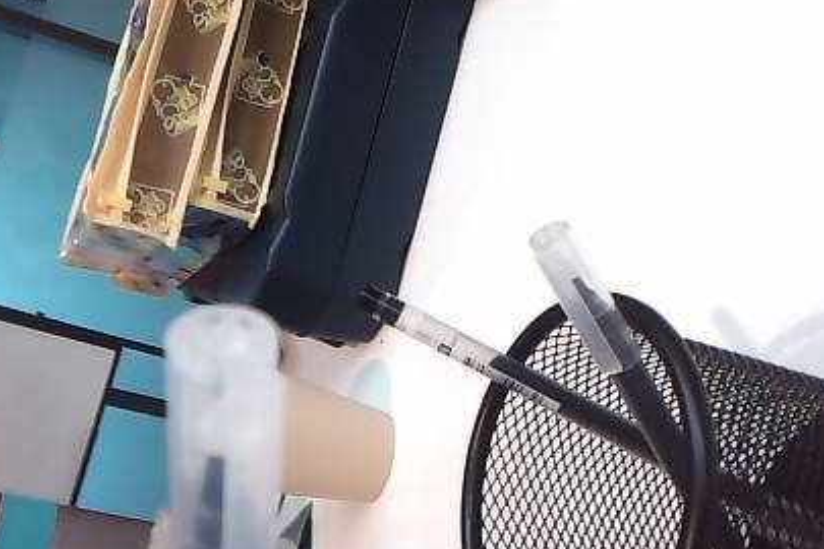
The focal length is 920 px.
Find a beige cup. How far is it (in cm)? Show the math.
Pixel: (336, 458)
Edges: (333, 499), (341, 395)
Size in pixels = √((341 − 333)² + (499 − 395)²) = 104 px
Actual size ≈ 5.7 cm
Distance = focal length × actual size ÷ size in pixels = 920 × 5.7 ÷ 104 = 50.4 cm
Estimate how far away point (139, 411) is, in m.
2.922
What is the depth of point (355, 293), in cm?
57.8
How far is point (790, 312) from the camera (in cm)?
29.0
